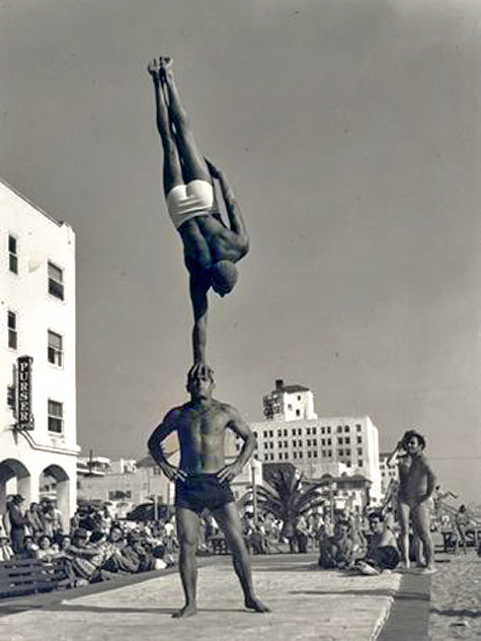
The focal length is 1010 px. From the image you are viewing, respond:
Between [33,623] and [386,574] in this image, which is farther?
[386,574]

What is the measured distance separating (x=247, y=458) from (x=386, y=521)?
27.5 ft

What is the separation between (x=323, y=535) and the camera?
16312 millimetres

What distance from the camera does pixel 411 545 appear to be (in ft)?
53.3

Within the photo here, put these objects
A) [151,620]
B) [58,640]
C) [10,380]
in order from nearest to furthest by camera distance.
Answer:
1. [58,640]
2. [151,620]
3. [10,380]

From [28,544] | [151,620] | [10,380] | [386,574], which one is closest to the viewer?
[151,620]

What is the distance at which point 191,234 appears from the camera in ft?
26.4

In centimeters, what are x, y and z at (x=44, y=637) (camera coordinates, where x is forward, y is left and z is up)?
(688, 133, -215)

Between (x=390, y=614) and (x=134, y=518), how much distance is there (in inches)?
1552

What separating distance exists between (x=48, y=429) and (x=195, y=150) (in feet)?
68.0

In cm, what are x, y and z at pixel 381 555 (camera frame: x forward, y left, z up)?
(1328, -185, -308)

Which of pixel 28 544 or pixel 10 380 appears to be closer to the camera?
pixel 28 544

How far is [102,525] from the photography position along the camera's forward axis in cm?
1875

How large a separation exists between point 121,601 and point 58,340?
20.4 meters

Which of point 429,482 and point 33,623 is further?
point 429,482

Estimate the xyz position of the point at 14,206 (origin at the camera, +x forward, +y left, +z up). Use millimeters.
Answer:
(27281, 6089, 3072)

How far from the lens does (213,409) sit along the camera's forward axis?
808cm

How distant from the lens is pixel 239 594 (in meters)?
10.2

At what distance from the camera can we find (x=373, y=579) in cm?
1188

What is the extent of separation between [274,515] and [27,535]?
28.9 ft

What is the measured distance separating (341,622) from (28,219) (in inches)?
880

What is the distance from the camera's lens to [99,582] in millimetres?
14086

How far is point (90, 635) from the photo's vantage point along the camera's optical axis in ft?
22.9
